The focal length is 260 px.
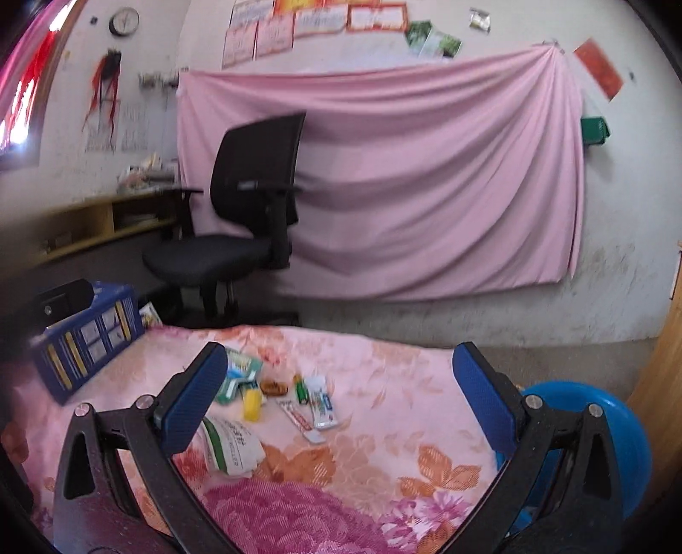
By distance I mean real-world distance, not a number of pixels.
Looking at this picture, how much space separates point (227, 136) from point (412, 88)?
31.85 inches

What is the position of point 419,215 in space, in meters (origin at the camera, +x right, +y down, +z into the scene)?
(0.318, -0.211, 0.954)

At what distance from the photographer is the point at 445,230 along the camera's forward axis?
95.3 centimetres

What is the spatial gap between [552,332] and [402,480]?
4.502 feet

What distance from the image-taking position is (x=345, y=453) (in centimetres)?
17.6

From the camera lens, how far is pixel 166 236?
1309mm

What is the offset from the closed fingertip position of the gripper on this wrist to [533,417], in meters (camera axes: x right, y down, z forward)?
(0.060, 0.009, -0.075)

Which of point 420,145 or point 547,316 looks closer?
point 420,145

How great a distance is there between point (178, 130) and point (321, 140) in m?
0.715

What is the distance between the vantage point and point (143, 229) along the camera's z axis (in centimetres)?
84.5

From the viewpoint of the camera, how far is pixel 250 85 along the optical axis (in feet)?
2.987

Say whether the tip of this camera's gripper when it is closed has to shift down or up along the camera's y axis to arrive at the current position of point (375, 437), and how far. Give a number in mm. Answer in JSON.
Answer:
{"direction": "down", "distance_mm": 110}

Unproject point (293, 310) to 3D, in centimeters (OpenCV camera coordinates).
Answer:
(-21.0, 19.8, 127.9)

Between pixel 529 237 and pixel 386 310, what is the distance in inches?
28.16

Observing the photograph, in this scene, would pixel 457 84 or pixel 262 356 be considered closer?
pixel 262 356

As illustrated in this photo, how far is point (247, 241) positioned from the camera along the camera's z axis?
2.845 ft

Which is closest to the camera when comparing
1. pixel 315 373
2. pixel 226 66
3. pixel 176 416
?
pixel 176 416

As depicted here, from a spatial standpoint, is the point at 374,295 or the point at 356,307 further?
the point at 356,307

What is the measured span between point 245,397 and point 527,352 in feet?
4.371

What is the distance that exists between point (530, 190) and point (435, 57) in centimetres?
68.3

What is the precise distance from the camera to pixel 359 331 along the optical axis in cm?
123.3

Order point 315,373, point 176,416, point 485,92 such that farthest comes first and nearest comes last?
1. point 485,92
2. point 315,373
3. point 176,416

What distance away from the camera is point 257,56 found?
920mm

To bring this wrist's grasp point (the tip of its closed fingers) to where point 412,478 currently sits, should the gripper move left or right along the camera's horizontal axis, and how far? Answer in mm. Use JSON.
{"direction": "right", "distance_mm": 56}

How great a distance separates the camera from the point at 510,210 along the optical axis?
0.842 m

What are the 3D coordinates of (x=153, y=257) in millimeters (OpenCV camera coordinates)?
(-612, -46, 721)

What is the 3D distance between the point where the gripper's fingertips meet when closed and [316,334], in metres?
0.240
